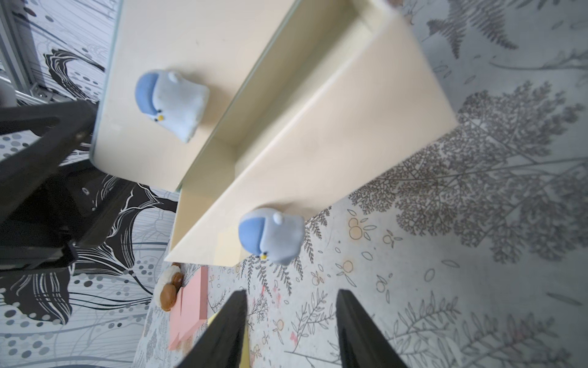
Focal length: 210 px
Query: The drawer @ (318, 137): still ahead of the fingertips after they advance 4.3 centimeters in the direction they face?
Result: No
